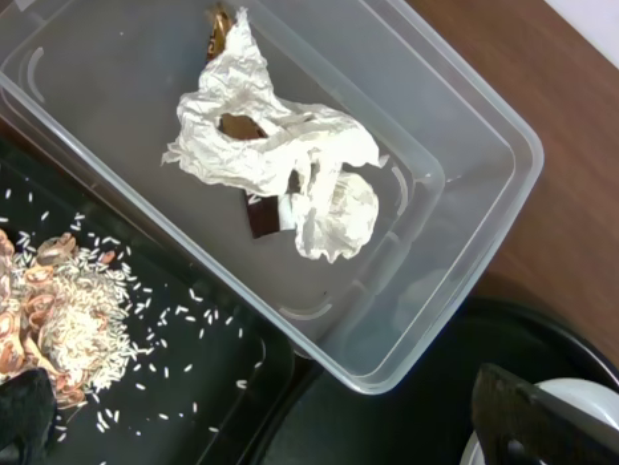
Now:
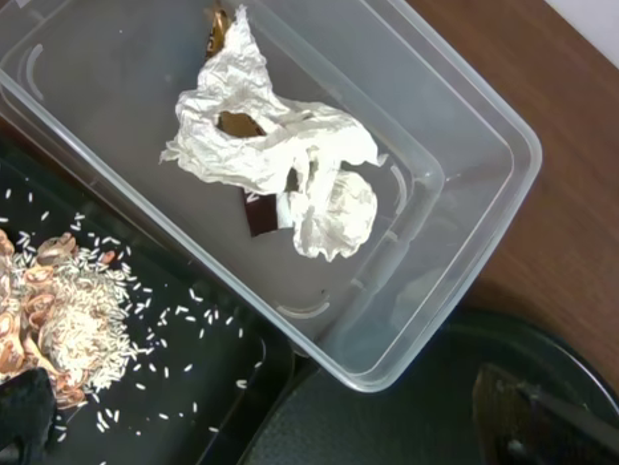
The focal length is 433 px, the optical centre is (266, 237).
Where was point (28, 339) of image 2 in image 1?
[28, 339]
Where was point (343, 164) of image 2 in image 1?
[344, 165]
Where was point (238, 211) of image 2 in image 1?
[240, 213]
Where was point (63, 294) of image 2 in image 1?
[63, 294]
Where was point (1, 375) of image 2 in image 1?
[2, 375]
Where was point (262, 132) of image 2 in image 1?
[263, 134]
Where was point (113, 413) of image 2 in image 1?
[113, 414]
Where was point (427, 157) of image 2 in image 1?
[428, 158]
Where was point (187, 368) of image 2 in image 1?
[187, 368]
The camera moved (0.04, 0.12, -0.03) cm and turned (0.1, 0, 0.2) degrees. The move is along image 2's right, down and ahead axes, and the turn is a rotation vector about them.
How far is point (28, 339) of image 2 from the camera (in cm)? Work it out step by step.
Match in image 1: (28, 339)
Lens distortion: small
With the camera's turn undone = (28, 339) rotated by (-0.1, 0, -0.2) degrees = (28, 341)
Shift in y = 341 - 339 = 2 px, too small to triangulate
Estimated depth ≈ 26.5 cm
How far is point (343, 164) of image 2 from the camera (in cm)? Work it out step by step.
Match in image 1: (344, 165)
Lens distortion: small
With the camera's turn undone = (344, 165) rotated by (-0.1, 0, -0.2) degrees = (344, 166)
Shift in y = 166 - 164 = 2 px, too small to triangulate
Estimated depth ≈ 33.5 cm
